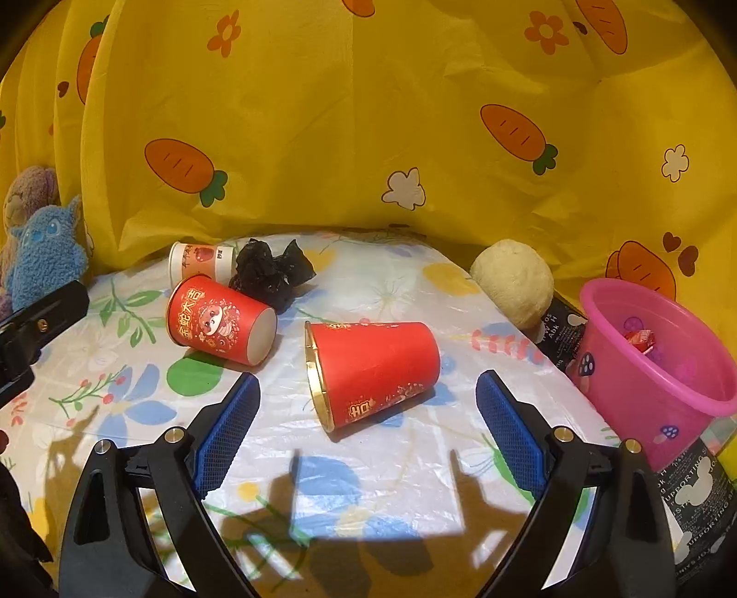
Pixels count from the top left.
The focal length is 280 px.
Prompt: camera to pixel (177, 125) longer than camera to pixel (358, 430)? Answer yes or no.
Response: yes

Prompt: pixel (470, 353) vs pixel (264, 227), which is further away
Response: pixel (264, 227)

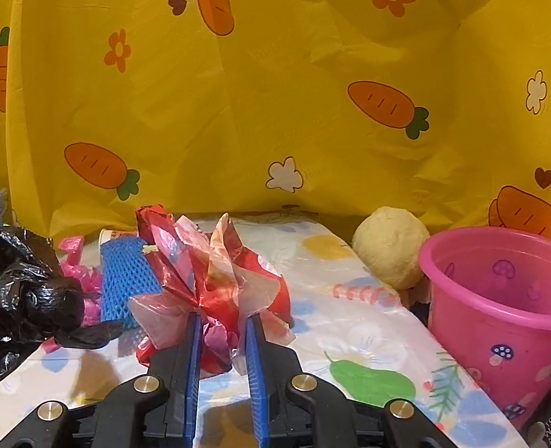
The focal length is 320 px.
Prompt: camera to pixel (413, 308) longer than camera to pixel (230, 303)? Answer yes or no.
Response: yes

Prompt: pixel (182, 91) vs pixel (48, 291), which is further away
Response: pixel (182, 91)

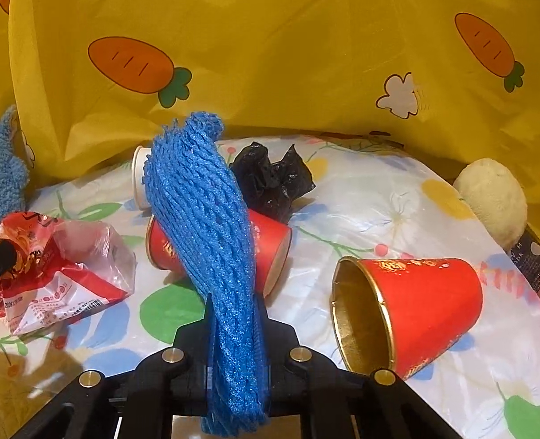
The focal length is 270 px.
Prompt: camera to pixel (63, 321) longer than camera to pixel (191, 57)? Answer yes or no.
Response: no

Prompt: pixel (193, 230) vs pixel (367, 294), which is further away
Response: pixel (367, 294)

